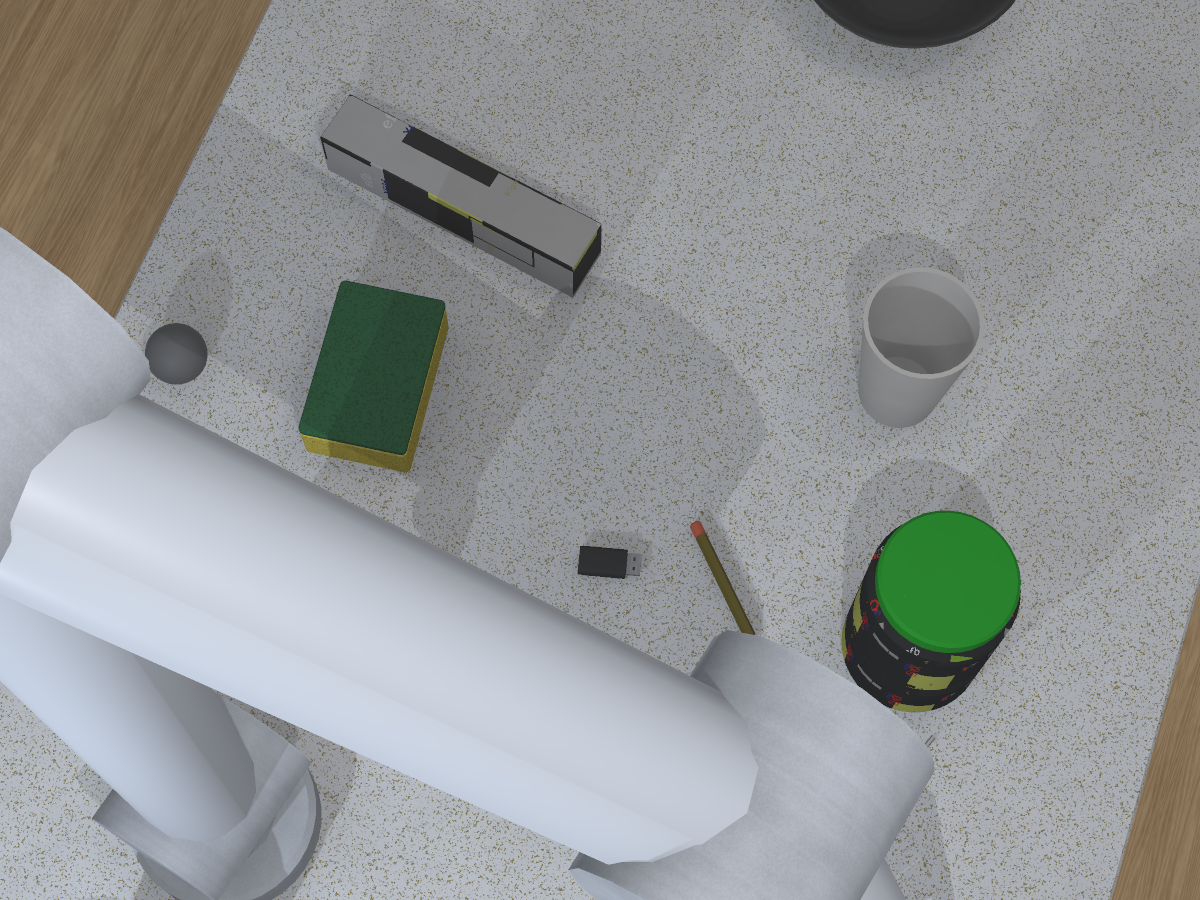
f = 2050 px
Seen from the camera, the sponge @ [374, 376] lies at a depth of 4.3 feet.
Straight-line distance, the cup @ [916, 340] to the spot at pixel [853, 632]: 0.7 feet.
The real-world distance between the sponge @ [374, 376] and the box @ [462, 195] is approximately 0.4 feet.
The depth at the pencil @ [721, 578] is 4.2 feet.
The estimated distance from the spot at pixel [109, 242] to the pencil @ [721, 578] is 4.2 feet.
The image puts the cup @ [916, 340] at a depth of 4.3 feet.
